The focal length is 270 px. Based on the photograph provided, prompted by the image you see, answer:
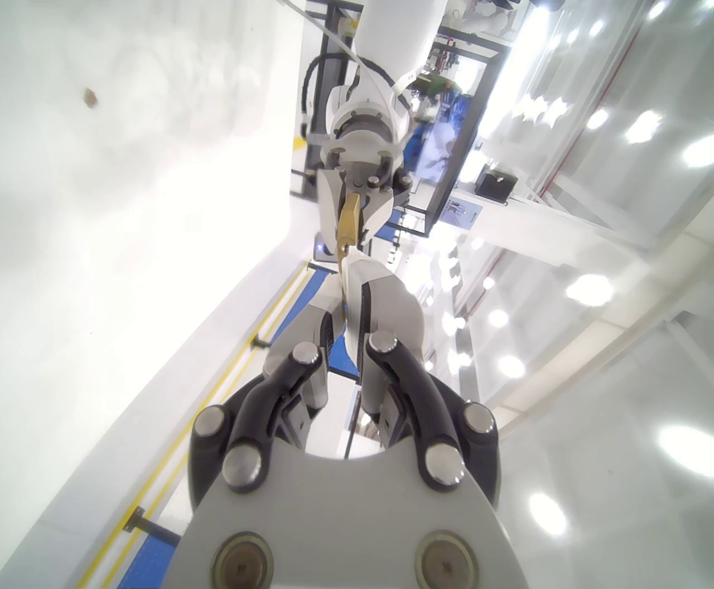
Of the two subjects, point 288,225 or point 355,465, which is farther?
point 288,225

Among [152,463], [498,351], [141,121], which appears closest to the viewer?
[141,121]

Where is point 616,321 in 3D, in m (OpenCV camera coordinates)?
(3.424, 0.489, 3.233)

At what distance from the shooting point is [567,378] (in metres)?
3.722

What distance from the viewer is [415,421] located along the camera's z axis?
0.069 metres

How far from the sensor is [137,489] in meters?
1.451

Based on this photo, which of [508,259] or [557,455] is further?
[508,259]

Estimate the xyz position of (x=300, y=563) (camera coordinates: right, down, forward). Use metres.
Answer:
(-0.009, 0.051, 0.046)

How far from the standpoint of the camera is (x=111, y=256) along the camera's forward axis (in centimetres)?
26.4

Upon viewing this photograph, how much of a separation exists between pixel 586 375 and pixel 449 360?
7.102ft

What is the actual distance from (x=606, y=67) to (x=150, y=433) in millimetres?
6441

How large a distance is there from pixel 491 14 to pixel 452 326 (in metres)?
4.833

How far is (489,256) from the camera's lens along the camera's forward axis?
5.079m

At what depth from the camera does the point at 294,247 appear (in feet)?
9.784

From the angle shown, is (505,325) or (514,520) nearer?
(514,520)

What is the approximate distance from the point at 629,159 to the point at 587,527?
4597mm

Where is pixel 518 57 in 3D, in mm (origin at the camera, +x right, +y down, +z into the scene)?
(2601, -3518, 3864)

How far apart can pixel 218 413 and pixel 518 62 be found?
19.205 feet

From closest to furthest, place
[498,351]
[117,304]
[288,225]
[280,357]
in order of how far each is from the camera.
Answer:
[280,357] < [117,304] < [288,225] < [498,351]

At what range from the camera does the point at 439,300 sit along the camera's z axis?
5.717m

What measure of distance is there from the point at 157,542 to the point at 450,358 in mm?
4886

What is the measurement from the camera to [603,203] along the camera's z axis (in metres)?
3.476

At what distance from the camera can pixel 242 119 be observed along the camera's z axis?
0.395 meters
